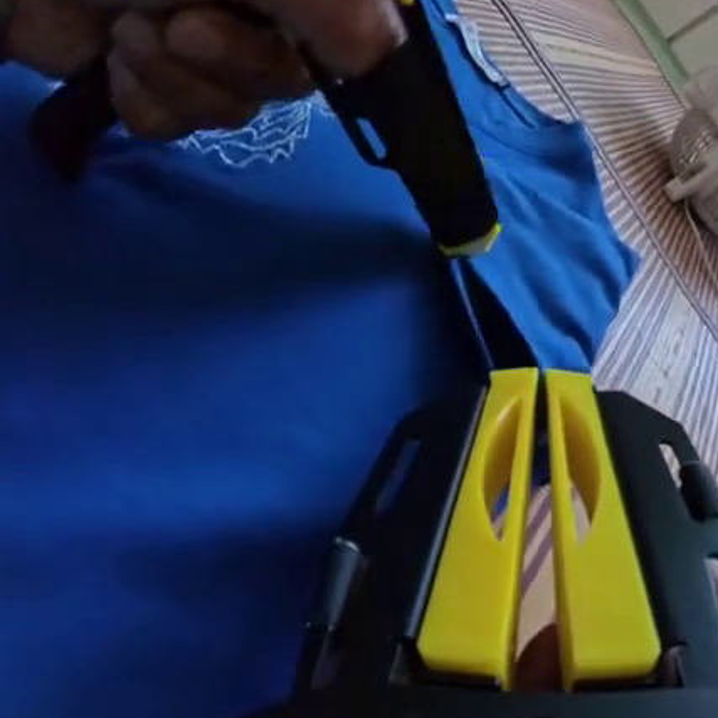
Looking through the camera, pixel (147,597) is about seven inches away.
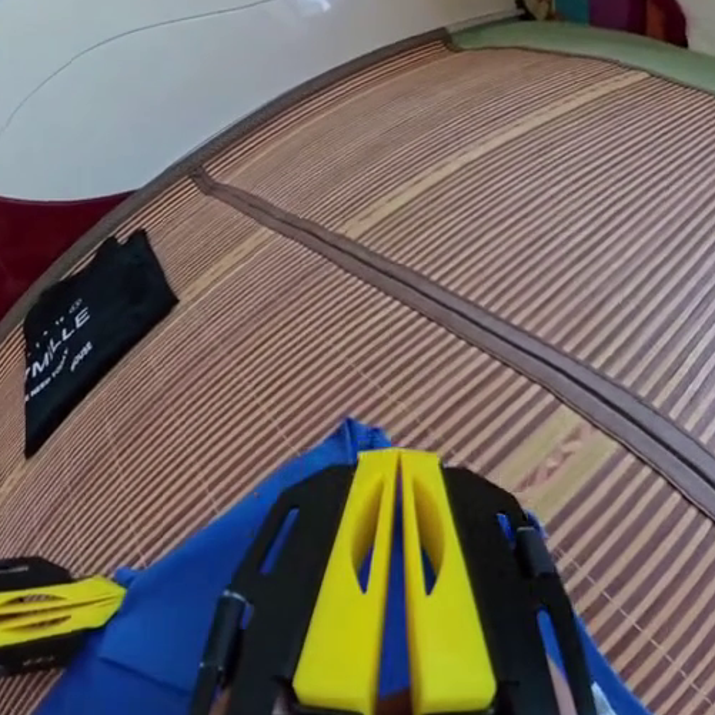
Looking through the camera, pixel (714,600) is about six inches away.
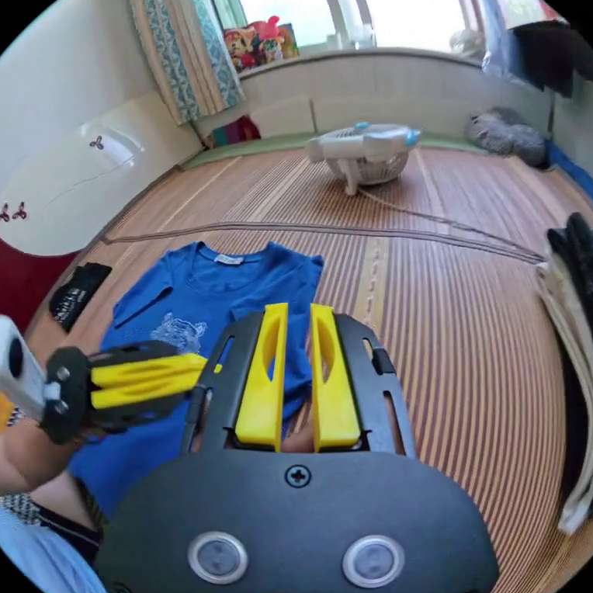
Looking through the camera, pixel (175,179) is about sixty-two inches away.
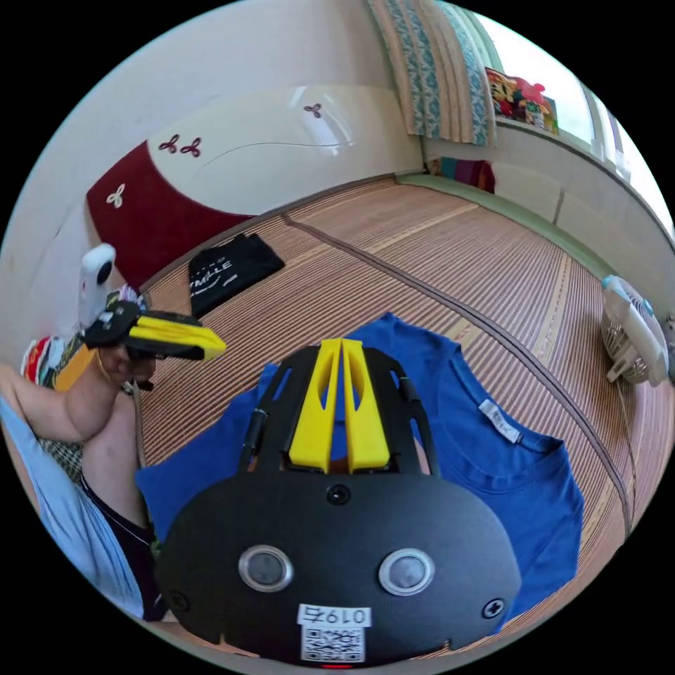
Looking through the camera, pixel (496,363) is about thirteen inches away.
